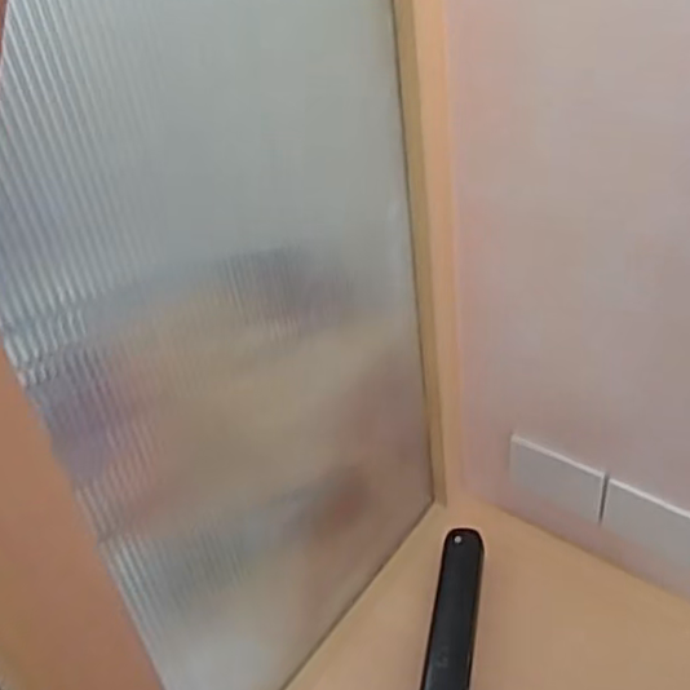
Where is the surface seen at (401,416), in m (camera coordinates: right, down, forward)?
(0.083, 0.086, 1.001)

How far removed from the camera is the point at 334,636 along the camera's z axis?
35.67 inches

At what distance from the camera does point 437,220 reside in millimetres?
746

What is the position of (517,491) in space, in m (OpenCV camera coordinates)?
(0.218, 0.175, 0.943)

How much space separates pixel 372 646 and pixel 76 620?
0.39m

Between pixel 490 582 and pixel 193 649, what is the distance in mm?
315

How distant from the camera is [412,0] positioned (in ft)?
1.95

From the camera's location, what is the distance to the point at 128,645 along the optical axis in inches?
24.75

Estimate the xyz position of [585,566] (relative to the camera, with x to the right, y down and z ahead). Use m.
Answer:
(0.292, 0.259, 0.910)

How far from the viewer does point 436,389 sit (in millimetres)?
881

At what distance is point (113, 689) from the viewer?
641 millimetres

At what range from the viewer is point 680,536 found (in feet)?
2.63

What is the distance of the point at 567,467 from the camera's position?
0.86m

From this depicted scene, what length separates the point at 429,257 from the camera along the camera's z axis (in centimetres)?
76.3

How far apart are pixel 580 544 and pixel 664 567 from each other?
10.6 centimetres

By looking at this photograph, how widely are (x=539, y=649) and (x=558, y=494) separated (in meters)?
0.16
